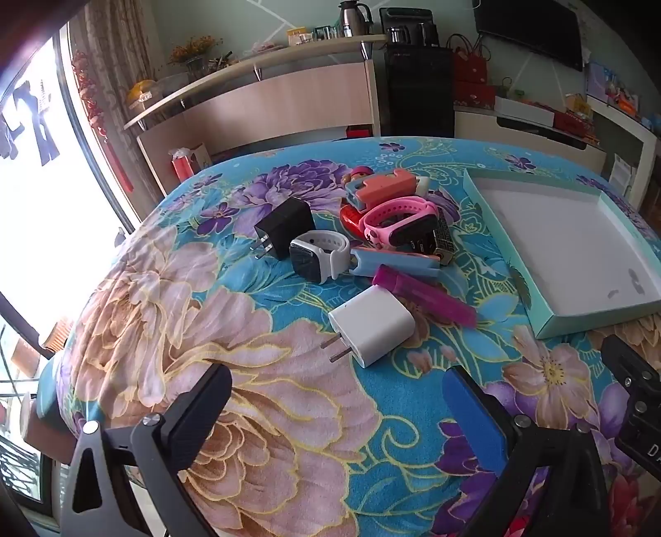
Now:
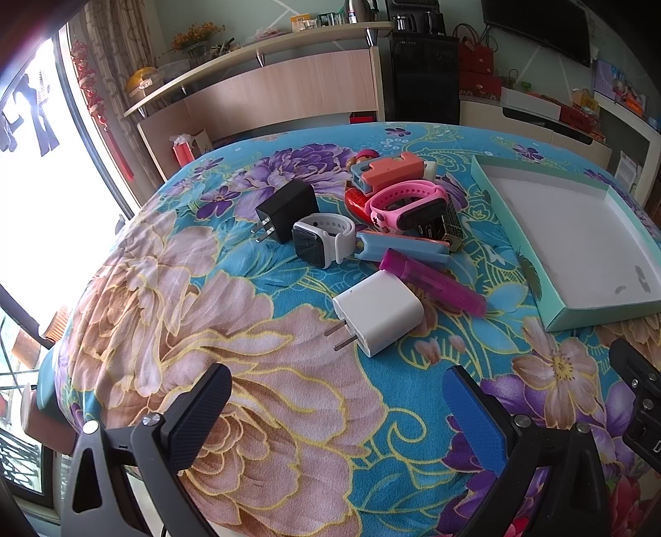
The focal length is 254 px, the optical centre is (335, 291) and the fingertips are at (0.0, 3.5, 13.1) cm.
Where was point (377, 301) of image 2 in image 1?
[370, 314]
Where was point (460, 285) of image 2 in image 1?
[451, 297]
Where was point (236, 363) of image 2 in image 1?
[237, 375]
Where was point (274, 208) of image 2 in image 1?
[272, 226]
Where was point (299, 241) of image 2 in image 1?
[296, 257]
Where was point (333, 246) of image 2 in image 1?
[328, 262]
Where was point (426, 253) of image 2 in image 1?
[417, 268]
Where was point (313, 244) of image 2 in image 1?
[310, 260]
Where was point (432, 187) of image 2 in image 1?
[423, 203]
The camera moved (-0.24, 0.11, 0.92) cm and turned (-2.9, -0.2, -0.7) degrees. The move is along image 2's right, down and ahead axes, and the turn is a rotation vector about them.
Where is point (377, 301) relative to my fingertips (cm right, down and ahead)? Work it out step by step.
In image 1: (370, 314)
Lens distortion: small
With the camera's turn undone = (370, 314) rotated by (2.9, 0.2, 0.7) degrees = (371, 302)
Shift in x = 371 - 377 = -6 px, too small to triangulate
Depth ~ 15.1 cm
Right of the camera = (x - centre x) * depth / focal length = (377 - 335) * 15.1 / 254 = 2.5 cm
Down from the camera = (y - centre y) * depth / focal length = (301 - 291) * 15.1 / 254 = 0.6 cm
From the fingertips = (right, down, depth) - fingertips = (2.5, 0.6, 15.1) - (0.0, 3.5, 13.1) = (2.5, -2.9, 2.0) cm
Between the fingers? no
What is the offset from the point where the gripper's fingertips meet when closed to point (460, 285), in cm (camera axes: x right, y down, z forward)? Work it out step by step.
In image 1: (451, 297)
Lens distortion: small
With the camera's turn undone = (451, 297) rotated by (2.9, 0.2, 0.7) degrees = (452, 286)
Shift in x = 452 - 460 = -8 px, too small to triangulate
Depth ~ 15.8 cm
Right of the camera ~ 8.5 cm
Down from the camera ~ -0.4 cm
From the fingertips = (right, down, depth) - fingertips = (8.5, -0.4, 15.8) - (0.0, 3.5, 13.1) = (8.5, -3.9, 2.7) cm
Between the fingers? no
